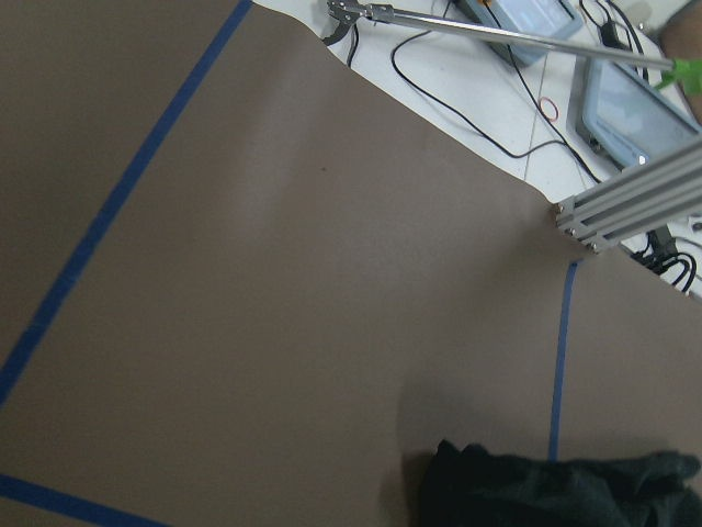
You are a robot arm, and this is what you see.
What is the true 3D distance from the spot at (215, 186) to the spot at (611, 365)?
16.2 inches

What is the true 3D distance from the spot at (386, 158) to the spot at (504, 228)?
5.4 inches

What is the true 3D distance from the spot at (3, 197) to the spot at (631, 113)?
35.2 inches

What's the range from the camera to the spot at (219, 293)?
13.7 inches

